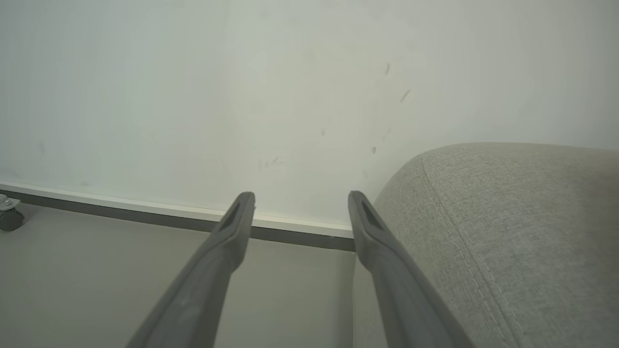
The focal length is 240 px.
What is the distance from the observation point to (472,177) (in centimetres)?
18.1

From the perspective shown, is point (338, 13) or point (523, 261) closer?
point (523, 261)

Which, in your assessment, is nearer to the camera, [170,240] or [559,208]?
[559,208]

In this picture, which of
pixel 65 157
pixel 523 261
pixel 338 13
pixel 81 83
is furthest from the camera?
pixel 65 157

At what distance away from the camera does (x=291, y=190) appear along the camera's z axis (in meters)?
0.474

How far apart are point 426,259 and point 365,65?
294mm

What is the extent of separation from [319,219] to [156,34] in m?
0.429

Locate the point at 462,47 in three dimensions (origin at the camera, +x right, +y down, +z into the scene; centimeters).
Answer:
(20.5, -19.9, 30.8)

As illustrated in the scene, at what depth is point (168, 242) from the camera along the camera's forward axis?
55.3 centimetres

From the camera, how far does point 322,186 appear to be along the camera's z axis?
45.8 centimetres

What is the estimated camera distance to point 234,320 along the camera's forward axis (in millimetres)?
415

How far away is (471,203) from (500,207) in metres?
0.017

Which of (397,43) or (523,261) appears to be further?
(397,43)

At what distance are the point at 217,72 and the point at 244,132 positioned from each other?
0.104 meters

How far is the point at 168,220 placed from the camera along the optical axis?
22.70 inches

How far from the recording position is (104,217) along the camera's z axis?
605 mm

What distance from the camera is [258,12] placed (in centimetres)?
32.5

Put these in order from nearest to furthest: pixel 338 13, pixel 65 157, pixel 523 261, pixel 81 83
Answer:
pixel 523 261
pixel 338 13
pixel 81 83
pixel 65 157

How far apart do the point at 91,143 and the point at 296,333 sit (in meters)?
0.580

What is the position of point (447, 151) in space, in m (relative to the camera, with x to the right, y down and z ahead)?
(0.136, -0.043, 0.233)

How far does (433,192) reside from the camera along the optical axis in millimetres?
192

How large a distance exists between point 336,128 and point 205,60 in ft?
0.780

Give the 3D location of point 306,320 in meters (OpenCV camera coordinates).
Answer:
(-0.007, 0.225, 0.418)
